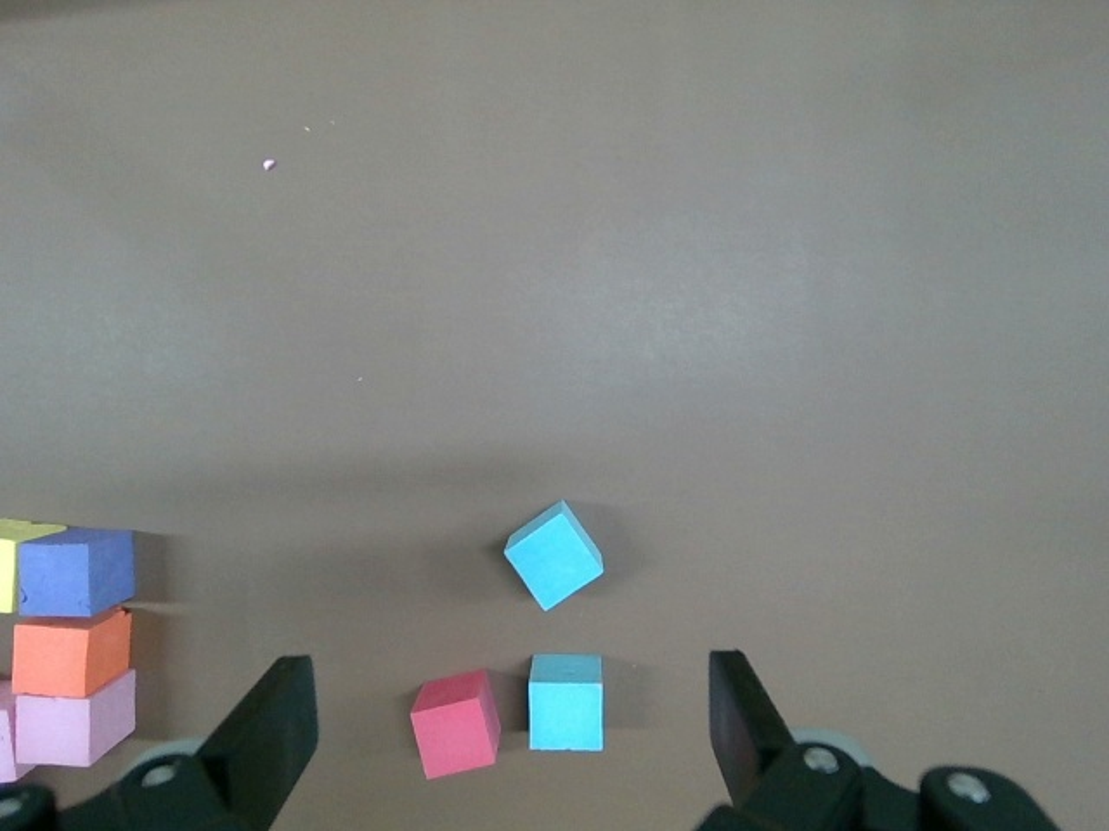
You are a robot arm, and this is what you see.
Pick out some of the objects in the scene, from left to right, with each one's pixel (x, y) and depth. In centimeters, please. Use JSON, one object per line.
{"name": "yellow cube", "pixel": [12, 532], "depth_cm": 57.4}
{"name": "orange cube", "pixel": [52, 657], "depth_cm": 55.8}
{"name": "pink cube", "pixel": [59, 731], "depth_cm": 56.2}
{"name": "blue cube", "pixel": [73, 572], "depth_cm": 54.8}
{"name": "pink cube", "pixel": [454, 721], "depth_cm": 55.6}
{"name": "light blue cube", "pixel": [553, 554], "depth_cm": 54.6}
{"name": "light blue cube", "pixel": [565, 707], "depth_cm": 55.7}

